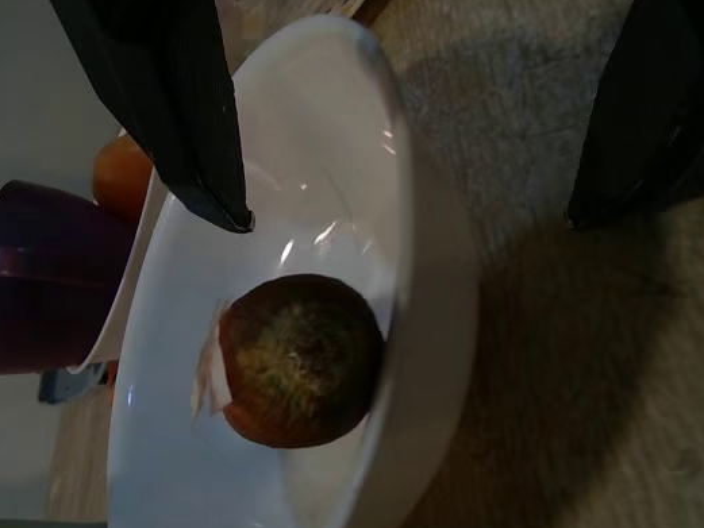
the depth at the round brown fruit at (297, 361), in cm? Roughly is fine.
Approximately 8 centimeters
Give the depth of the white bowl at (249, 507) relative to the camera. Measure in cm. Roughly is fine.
Approximately 16 centimeters
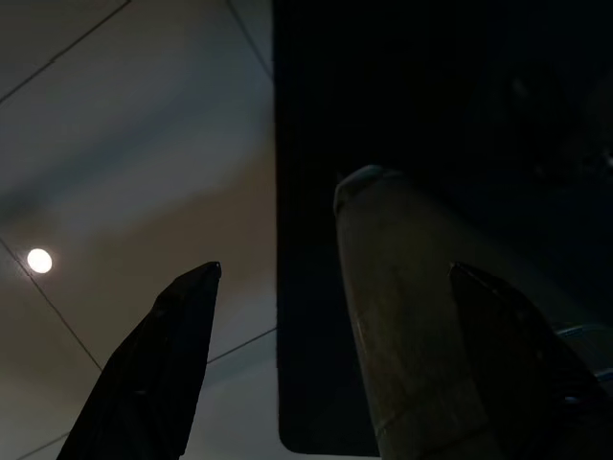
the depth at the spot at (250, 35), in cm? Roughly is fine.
Approximately 53 centimeters
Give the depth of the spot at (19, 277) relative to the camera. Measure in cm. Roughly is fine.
Approximately 67 centimeters
